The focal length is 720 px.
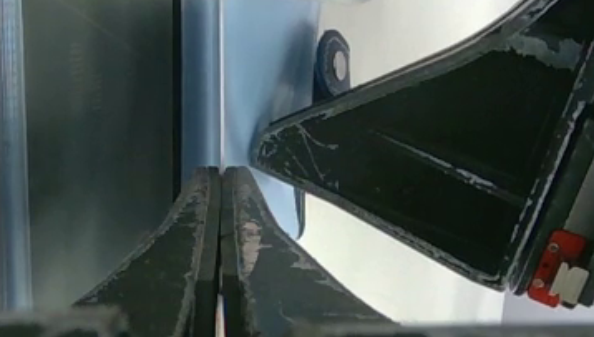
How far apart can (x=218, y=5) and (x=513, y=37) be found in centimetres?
7.4

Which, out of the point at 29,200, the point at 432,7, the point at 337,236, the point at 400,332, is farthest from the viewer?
the point at 432,7

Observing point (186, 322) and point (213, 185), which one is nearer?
point (186, 322)

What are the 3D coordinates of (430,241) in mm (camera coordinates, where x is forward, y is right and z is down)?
(198, 35, 19)

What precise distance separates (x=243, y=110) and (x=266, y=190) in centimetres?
2.9

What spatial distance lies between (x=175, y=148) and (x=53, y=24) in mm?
55

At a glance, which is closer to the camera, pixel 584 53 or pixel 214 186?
pixel 214 186

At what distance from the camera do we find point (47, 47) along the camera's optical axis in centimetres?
13.8

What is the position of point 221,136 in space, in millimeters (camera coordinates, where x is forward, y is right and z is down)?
(193, -21, -9)

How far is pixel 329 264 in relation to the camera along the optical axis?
0.31 meters

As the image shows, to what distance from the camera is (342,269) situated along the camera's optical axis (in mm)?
323

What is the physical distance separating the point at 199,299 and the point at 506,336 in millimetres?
53

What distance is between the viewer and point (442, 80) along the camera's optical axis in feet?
0.62

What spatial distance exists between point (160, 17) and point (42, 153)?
0.05m

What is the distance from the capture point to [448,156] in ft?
0.63

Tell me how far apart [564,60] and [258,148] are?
8.5 centimetres

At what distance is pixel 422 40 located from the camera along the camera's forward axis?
1.285ft

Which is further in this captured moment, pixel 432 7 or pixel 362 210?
pixel 432 7

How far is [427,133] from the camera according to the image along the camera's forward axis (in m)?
0.19

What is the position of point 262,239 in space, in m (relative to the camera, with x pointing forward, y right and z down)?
(0.102, -0.005, 0.010)

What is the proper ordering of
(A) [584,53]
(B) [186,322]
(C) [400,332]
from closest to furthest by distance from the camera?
(C) [400,332] < (B) [186,322] < (A) [584,53]

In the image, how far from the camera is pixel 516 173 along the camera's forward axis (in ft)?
0.62

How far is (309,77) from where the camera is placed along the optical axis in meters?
0.24
